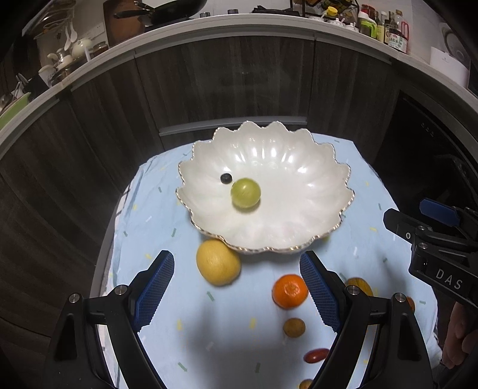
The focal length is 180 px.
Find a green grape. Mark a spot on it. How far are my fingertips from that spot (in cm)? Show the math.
Where the fingertips would meet: at (237, 251), depth: about 13.1 cm
Green grape: at (246, 193), depth: about 28.8 cm
Forward = object depth - fingertip depth = 28.8 - 13.1 = 15.7 cm
Right of the fingertips: about 1.4 cm
Down from the fingertips: about -5.1 cm
Distance = sqrt(forward^2 + right^2 + down^2) = sqrt(15.7^2 + 1.4^2 + (-5.1)^2) = 16.6 cm
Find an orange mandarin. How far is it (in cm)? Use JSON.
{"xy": [290, 291], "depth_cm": 19.4}
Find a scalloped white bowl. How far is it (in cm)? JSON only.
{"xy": [314, 191], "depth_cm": 31.4}
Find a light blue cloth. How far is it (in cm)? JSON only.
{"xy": [155, 215], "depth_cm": 31.1}
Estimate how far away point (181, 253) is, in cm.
26.5
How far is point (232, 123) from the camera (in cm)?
62.8
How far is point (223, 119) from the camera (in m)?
0.626
